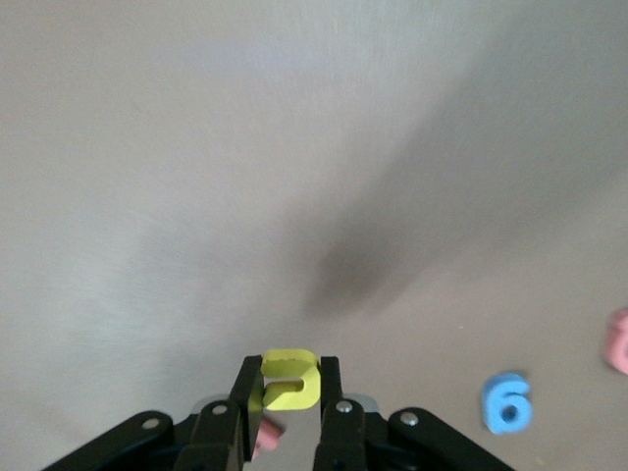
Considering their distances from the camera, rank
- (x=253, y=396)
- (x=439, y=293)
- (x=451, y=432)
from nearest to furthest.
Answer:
(x=451, y=432), (x=253, y=396), (x=439, y=293)

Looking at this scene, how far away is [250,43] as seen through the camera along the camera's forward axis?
0.172m

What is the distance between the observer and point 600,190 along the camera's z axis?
18.8 cm

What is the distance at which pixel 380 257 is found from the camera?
0.642 feet

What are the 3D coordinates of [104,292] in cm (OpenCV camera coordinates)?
(-11.2, 3.0, 20.0)

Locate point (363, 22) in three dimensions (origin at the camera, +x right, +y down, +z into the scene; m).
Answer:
(0.021, -0.097, 0.170)

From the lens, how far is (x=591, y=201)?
19.0cm

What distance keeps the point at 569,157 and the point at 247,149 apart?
6.19 inches

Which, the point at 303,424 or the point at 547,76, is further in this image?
the point at 303,424

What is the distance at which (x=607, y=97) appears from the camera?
178mm

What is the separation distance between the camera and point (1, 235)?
0.193 m

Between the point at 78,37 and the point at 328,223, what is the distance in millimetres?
143

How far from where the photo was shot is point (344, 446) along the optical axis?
0.091 m

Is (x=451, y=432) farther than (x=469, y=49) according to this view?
No

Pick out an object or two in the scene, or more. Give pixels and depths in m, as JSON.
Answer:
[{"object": "small yellow foam letter", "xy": [289, 386], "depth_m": 0.151}]

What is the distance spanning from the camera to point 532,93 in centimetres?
17.7

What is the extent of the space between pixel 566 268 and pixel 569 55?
0.104 m

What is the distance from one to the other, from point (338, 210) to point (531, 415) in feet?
0.546
